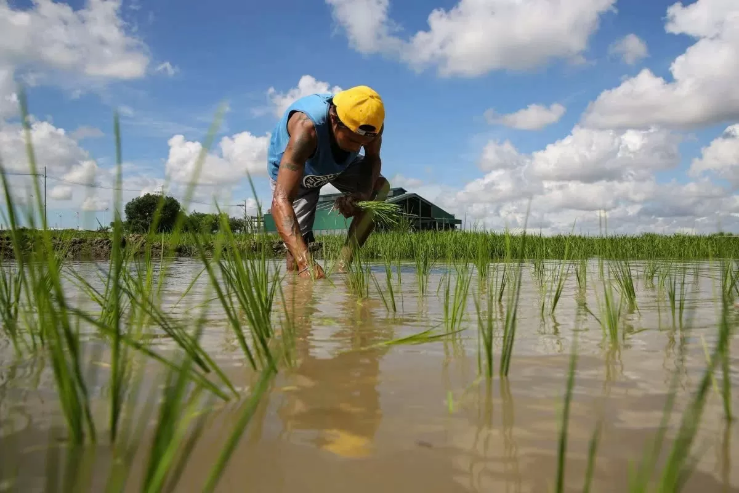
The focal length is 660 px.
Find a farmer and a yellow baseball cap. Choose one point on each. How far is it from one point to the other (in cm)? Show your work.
Farmer: pixel (325, 161), depth ≈ 283.4 cm
Yellow baseball cap: pixel (361, 110), depth ≈ 251.4 cm
Difference across the image ≈ 21.9 cm
Depth difference = 283.4 − 251.4 = 32.0 cm
Distance = √(difference across the image² + depth difference²) = √(21.9² + 32.0²) = 38.8 cm
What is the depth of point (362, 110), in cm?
251.4
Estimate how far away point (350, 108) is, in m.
2.52
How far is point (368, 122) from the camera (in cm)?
253.7
